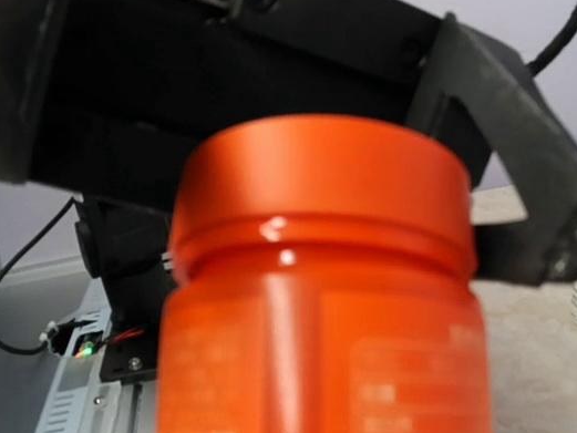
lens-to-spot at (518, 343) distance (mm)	434
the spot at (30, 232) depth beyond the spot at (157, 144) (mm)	596
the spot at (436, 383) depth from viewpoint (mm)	64
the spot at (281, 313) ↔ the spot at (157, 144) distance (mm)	75
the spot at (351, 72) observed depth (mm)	137
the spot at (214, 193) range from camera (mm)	78
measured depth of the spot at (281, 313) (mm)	64
